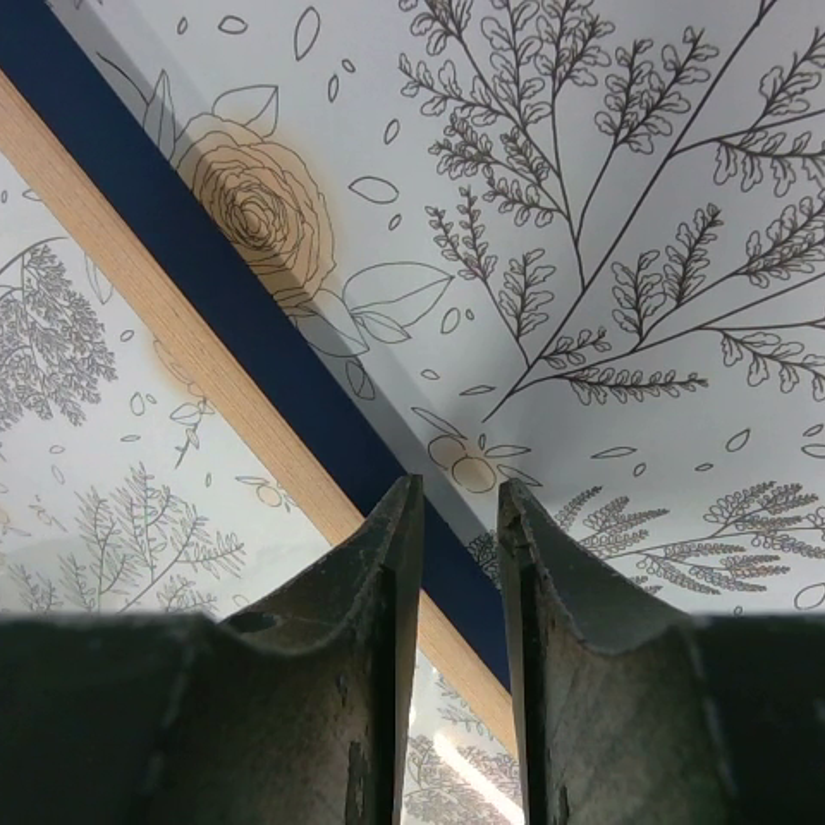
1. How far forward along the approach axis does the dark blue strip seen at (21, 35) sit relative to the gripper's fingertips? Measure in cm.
5.5 centimetres.
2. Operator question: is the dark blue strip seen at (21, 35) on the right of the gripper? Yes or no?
No.
